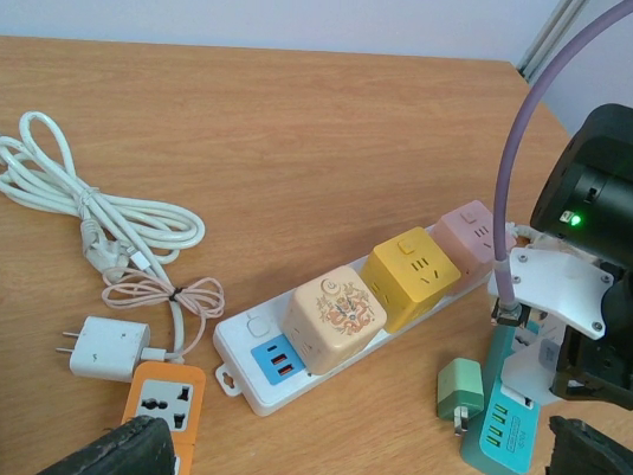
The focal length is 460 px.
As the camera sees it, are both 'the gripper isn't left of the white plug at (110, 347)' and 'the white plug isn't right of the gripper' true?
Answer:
Yes.
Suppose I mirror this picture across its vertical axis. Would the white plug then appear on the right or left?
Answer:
Right.
